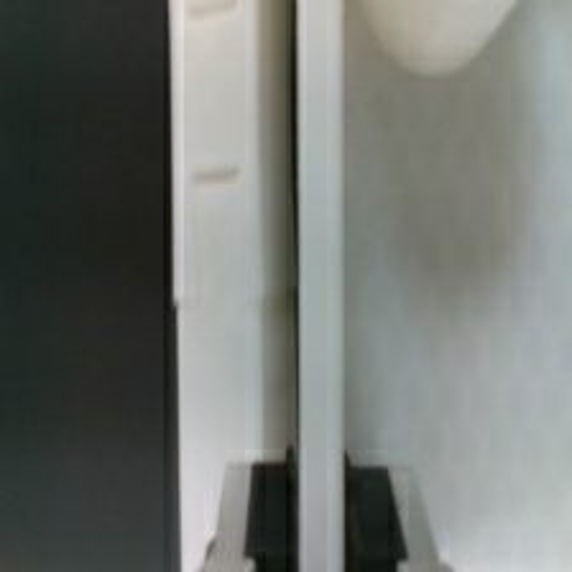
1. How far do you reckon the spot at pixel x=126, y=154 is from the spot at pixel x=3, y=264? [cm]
About 5.3 cm.
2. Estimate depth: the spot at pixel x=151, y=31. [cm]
About 12.5 cm.
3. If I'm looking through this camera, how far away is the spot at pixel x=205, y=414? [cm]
About 9.3 cm.
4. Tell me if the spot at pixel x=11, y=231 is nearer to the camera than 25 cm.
Yes.
